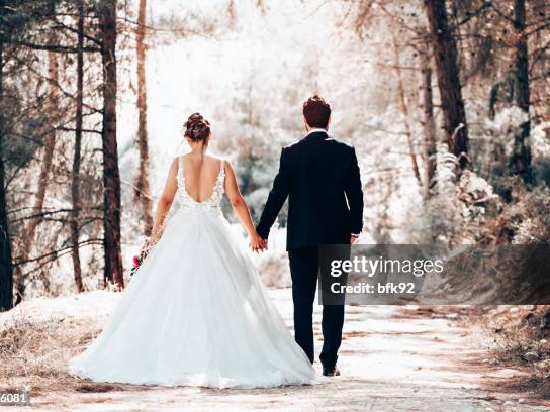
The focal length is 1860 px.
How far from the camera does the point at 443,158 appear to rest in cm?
3154

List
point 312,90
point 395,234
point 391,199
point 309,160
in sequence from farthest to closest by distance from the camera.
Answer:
1. point 312,90
2. point 391,199
3. point 395,234
4. point 309,160

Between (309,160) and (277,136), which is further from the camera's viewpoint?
(277,136)

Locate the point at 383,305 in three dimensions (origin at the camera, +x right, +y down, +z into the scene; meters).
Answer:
(1.65, 1.51, 28.25)

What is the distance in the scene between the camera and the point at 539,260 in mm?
22582

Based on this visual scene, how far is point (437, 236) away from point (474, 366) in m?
13.5

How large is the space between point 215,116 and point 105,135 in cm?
3737

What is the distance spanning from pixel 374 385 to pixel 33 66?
73.9ft

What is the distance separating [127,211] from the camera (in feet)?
182

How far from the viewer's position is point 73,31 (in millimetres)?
31893

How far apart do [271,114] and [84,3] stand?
41205 mm

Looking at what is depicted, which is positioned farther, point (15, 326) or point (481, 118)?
point (481, 118)

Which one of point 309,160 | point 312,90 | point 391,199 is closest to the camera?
point 309,160

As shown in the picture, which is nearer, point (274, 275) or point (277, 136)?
point (274, 275)

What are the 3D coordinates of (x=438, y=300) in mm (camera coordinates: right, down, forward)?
(2465, 1427, 28153)

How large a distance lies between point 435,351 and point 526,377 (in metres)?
3.34

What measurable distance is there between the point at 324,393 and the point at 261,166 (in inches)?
2196

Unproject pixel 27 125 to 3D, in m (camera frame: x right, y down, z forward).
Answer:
(-4.38, -1.42, 33.00)

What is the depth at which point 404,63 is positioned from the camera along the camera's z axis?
161 ft

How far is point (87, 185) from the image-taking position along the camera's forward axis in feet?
111

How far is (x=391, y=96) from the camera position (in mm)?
58233

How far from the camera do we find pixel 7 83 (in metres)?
35.5

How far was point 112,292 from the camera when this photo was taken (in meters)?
27.6
